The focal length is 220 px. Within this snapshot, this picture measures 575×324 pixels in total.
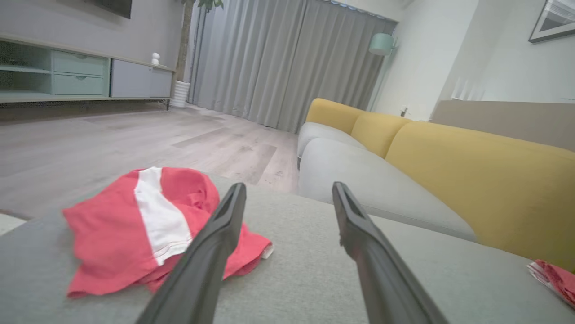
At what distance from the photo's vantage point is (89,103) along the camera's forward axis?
200.4 cm

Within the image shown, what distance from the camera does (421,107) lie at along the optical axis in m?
1.949

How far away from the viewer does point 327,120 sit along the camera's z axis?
2.807 m

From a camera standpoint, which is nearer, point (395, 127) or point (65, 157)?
point (65, 157)

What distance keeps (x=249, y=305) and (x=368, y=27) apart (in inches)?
155.93

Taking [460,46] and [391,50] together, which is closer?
[460,46]

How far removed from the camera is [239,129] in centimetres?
278.9

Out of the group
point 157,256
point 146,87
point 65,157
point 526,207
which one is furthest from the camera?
point 146,87

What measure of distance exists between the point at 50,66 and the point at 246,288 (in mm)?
1980

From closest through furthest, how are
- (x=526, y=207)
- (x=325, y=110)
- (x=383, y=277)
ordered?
(x=383, y=277)
(x=526, y=207)
(x=325, y=110)

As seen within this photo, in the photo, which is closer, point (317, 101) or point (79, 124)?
point (79, 124)

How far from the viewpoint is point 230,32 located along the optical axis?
3314 mm

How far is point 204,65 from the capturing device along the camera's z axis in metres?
3.477

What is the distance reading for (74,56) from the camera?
1420mm

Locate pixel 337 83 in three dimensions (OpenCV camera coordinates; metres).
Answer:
(0.784, -1.400, 3.468)

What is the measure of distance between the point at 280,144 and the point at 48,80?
6.523ft

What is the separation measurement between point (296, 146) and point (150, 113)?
1676mm

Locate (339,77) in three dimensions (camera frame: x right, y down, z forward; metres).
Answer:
(0.813, -1.494, 3.434)

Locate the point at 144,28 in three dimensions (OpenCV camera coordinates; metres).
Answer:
(-1.575, -1.579, 2.329)

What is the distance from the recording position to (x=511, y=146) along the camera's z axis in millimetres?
754

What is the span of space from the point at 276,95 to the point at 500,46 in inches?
106.30

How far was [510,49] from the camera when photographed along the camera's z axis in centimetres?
140.2

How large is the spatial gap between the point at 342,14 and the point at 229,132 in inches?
97.49
